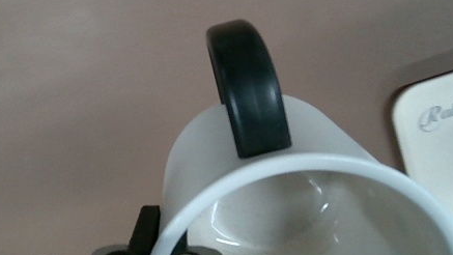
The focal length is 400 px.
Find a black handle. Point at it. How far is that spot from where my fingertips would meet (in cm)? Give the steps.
Where the fingertips would meet: pixel (162, 243), depth ≈ 16.4 cm
Black handle: pixel (245, 76), depth ≈ 11.1 cm
Ahead = object depth - fingertip depth = 11.1 - 16.4 = -5.3 cm
Right of the fingertips ≈ 2.6 cm
Down from the fingertips ≈ -6.6 cm
Straight-line distance = √(ahead² + right² + down²) = √((-5.3)² + 2.6² + (-6.6)²) = 8.9 cm
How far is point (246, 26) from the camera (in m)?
0.12
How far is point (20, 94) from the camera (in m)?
0.47
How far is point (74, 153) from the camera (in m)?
0.48
